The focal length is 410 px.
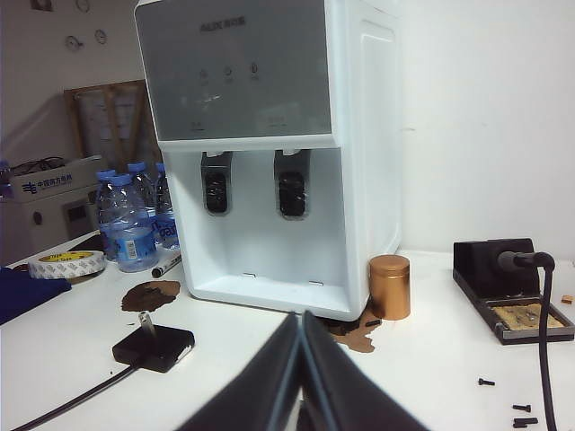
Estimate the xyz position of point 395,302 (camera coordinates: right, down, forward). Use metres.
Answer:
(0.119, 0.101, 0.474)

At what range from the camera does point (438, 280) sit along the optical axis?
0.561 m

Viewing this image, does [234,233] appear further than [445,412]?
Yes

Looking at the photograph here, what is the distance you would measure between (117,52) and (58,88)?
427 mm

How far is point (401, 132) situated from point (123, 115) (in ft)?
5.680

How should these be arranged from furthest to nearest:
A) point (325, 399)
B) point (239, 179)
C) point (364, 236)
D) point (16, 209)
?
point (16, 209) → point (239, 179) → point (364, 236) → point (325, 399)

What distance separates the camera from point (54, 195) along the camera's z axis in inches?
67.20

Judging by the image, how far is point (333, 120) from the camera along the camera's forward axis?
0.397 meters

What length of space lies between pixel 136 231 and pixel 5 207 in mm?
1345

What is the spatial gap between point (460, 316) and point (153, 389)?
34.2cm

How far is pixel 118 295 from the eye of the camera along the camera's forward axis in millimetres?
613

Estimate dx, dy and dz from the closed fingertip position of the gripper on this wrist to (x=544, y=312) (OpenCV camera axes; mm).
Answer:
(221, 46, 251)

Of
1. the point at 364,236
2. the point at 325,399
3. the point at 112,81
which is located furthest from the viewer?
the point at 112,81

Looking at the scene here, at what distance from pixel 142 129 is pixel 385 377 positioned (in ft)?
6.080

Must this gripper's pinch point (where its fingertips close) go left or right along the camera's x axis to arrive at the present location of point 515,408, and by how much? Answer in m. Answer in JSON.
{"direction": "right", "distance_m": 0.193}

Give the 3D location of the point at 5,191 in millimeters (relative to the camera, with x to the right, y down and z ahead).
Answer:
(-1146, -92, 1638)

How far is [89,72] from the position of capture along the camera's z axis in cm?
223.7

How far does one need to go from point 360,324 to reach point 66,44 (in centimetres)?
231.4

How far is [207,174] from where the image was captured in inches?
19.55

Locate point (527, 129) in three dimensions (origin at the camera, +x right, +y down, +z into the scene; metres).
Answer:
(0.319, -0.115, 0.558)

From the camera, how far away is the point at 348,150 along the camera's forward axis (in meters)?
0.412

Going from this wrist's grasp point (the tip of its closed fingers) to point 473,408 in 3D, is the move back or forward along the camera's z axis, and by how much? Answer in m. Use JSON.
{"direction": "forward", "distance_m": 0.247}

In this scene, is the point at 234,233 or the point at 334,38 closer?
the point at 334,38

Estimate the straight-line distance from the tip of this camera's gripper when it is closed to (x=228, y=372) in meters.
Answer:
0.346

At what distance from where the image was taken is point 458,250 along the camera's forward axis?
534 mm

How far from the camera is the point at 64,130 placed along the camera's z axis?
2.134 metres

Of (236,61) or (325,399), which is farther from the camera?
(236,61)
